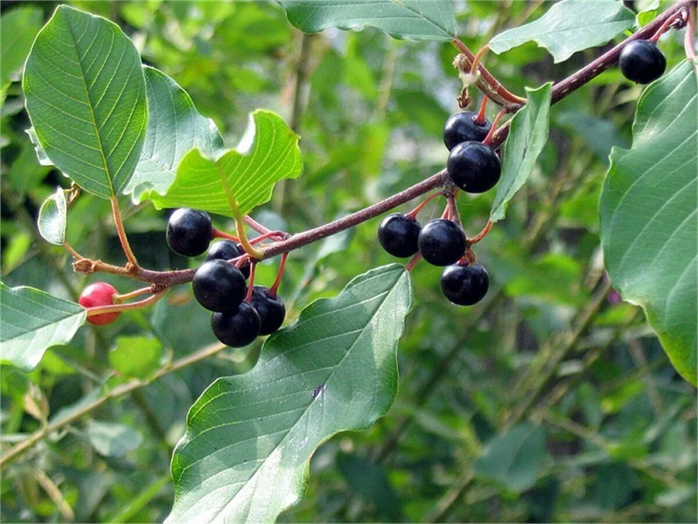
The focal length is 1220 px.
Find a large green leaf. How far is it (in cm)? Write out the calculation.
Position in the image: (87, 99)
Edge pixels: (67, 7), (107, 197)
Apparent size = √((107 − 67)² + (197 − 7)²) = 194 px
Real size ≈ 2.9 cm
Distance from the camera = focal length × real size ÷ apparent size = 1220 × 2.9 ÷ 194 = 18.2 cm
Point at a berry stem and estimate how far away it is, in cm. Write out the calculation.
Position in the image: (125, 306)
Edge pixels: (87, 314), (164, 296)
Apparent size = √((164 − 87)² + (314 − 296)²) = 79 px
Real size ≈ 1.2 cm
Distance from the camera = focal length × real size ÷ apparent size = 1220 × 1.2 ÷ 79 = 18.5 cm
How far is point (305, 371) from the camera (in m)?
0.19
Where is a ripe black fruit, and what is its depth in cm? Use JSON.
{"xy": [474, 167], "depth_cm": 17.8}
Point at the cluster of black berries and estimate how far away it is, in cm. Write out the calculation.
Position in the image: (444, 231)
Edge pixels: (441, 290), (473, 114)
Apparent size = √((473 − 441)² + (290 − 114)²) = 179 px
Real size ≈ 2.8 cm
Distance from the camera = focal length × real size ÷ apparent size = 1220 × 2.8 ÷ 179 = 19.1 cm
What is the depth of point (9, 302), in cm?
18.7
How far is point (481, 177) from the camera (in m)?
0.18
